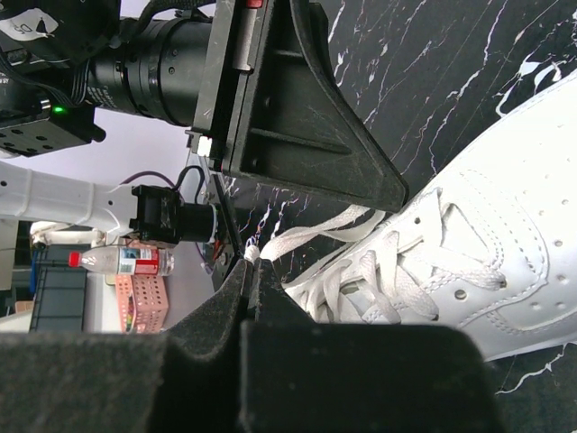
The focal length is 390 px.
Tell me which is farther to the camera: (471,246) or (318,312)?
(318,312)

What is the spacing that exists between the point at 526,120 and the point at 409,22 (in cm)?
17.2

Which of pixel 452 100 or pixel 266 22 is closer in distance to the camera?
pixel 266 22

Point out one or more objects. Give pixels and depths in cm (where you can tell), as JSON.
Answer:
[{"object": "shoe", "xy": [540, 225], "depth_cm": 13.1}, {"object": "lace", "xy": [315, 233]}]

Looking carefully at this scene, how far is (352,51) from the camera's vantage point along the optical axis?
1.134 ft

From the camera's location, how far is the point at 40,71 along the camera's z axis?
208 millimetres

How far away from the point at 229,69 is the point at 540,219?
0.14 meters

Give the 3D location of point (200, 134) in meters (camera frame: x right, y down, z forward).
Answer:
(-0.041, -0.038, 0.180)

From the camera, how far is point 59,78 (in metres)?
0.22

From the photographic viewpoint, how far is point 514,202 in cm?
13.7

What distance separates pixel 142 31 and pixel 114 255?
780 mm

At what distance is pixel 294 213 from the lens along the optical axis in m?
0.41

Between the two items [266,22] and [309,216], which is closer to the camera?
[266,22]

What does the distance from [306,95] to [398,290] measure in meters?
0.10

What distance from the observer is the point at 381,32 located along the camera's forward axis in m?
0.31

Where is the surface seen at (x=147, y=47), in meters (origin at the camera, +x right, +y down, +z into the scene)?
(-0.074, -0.088, 0.202)

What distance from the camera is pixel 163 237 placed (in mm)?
556

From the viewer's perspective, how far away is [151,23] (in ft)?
0.68
